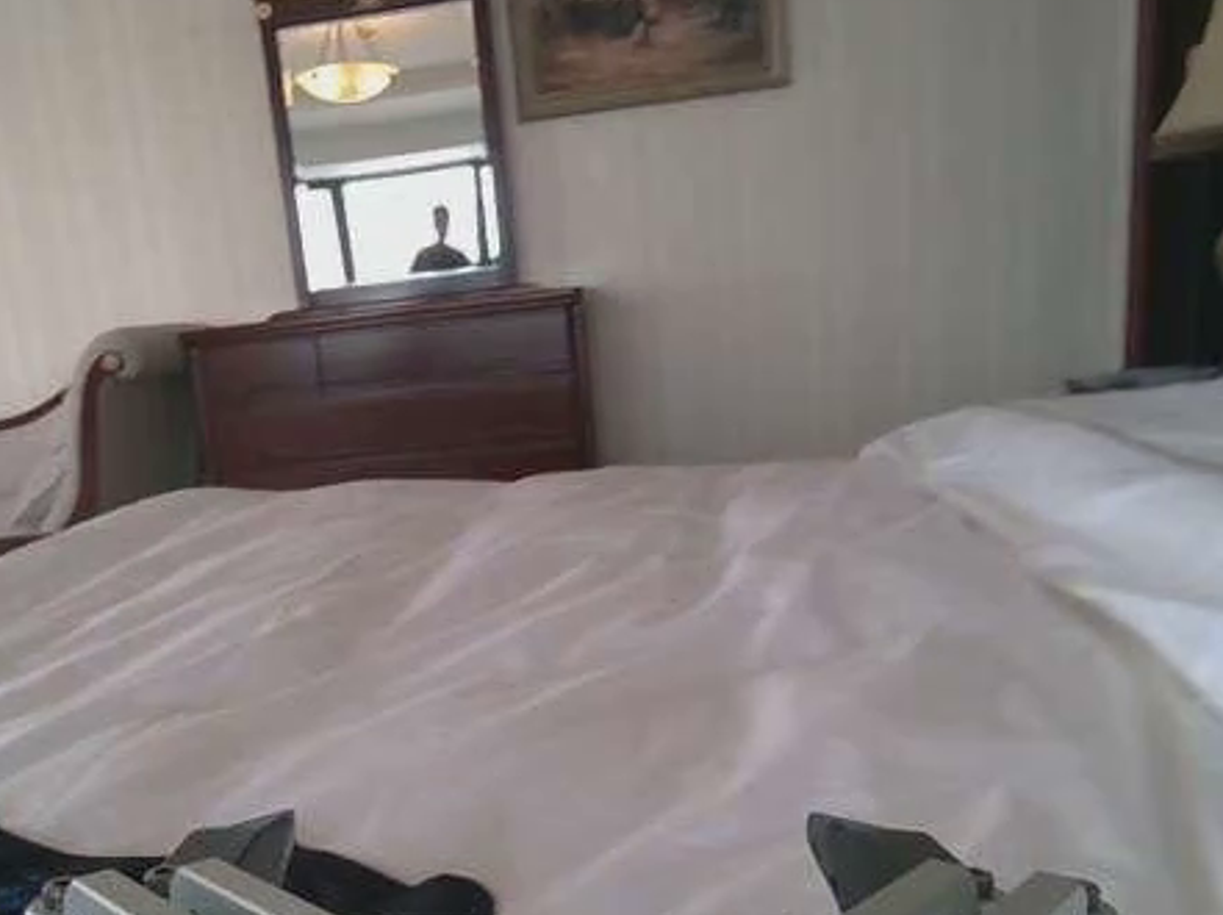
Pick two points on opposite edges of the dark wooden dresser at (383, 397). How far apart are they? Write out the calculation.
Physical size ≈ 112.7 cm
Edge pixels: (201, 419), (587, 374)
Size in pixels = sqrt((587 - 201)^2 + (419 - 374)^2) = 389 px
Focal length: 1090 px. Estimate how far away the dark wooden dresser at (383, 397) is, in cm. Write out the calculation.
Distance from the camera = focal length * physical size / size in pixels = 1090 * 112.7 / 389 = 315.8 cm
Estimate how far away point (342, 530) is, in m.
1.225
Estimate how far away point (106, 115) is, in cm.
345.5
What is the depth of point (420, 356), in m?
3.032
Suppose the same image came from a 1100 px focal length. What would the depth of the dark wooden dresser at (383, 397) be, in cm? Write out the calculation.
Distance from the camera = focal length * physical size / size in pixels = 1100 * 112.7 / 389 = 318.7 cm
